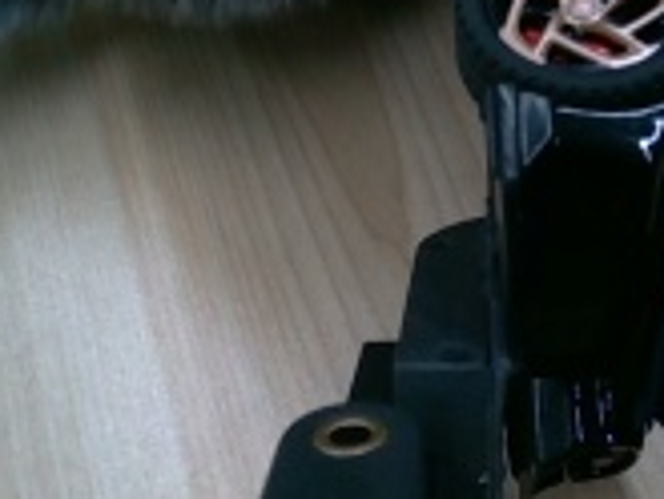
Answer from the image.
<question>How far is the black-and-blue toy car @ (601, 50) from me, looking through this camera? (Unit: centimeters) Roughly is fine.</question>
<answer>It's roughly 7 cm from the lens.</answer>
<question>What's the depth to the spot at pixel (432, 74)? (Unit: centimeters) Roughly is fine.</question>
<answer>Somewhere near 15 cm.</answer>
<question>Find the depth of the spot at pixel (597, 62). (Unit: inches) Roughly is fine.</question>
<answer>Maybe 3 in.</answer>
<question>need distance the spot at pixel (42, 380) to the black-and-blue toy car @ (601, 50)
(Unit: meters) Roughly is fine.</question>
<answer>About 0.10 m apart.</answer>
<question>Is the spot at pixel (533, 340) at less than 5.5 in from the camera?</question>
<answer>yes</answer>
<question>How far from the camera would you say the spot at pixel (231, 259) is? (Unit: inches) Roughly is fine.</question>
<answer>I'd estimate 6 in.</answer>
